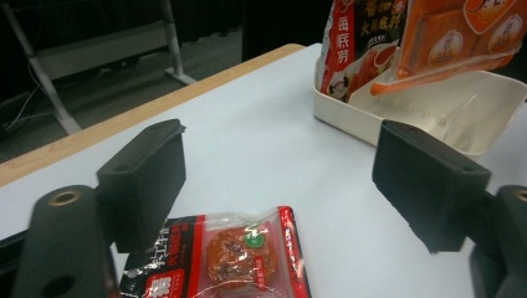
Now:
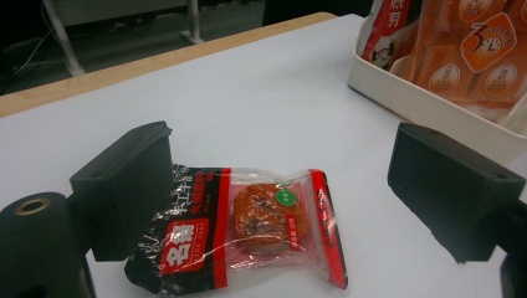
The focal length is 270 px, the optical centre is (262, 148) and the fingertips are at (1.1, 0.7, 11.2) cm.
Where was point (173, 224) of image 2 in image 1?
[152, 278]
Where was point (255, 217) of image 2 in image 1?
[226, 263]
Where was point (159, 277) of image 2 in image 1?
out of view
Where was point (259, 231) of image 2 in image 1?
[229, 276]
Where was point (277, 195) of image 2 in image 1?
[246, 238]
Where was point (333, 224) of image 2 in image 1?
[300, 259]
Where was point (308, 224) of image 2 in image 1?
[276, 262]
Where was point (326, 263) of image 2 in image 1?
out of view
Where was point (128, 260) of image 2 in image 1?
out of view
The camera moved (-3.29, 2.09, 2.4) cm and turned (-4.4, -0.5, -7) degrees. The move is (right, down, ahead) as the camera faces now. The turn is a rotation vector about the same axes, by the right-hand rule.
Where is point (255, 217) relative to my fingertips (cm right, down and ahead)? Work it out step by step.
Same point in image 1: (226, 263)
Lens distortion: small
Corrected for the turn = (226, 263) rotated by (4.4, 0.5, 7) degrees = (217, 234)
Shift in x = 217 - 255 = -38 px
Pixels from centre = 217 - 262 = -45 px
Depth = (focal length * move right - pixels from centre * move ahead) / shift = (270 * (-3.29) - (-45) * 2.4) / (-38) = (-888.3 - (-108)) / (-38) = -780.3 / (-38) = 20.5 cm
Right of the camera = (x - centre x) * depth / focal length = (255 - 262) * 20.5 / 270 = -0.5 cm
Down from the camera = (y - centre y) * depth / focal length = (217 - 148) * 20.5 / 270 = 5.2 cm
Offset = (right, down, depth) - fingertips = (-0.5, 5.2, 20.5) - (1.1, 0.7, 11.2) = (-1.6, 4.5, 9.3) cm
Is that point where the fingertips would close? no
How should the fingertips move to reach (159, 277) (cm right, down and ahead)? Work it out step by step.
Same point in image 1: out of view, so can't triangulate
Depth by eye ~ 17.5 cm
Right of the camera = (x - centre x) * depth / focal length = (159 - 262) * 17.5 / 270 = -6.7 cm
Down from the camera = (y - centre y) * depth / focal length = (277 - 148) * 17.5 / 270 = 8.4 cm
Offset = (right, down, depth) - fingertips = (-6.7, 8.4, 17.5) - (1.1, 0.7, 11.2) = (-7.8, 7.7, 6.3) cm
Is that point where the fingertips would close? no
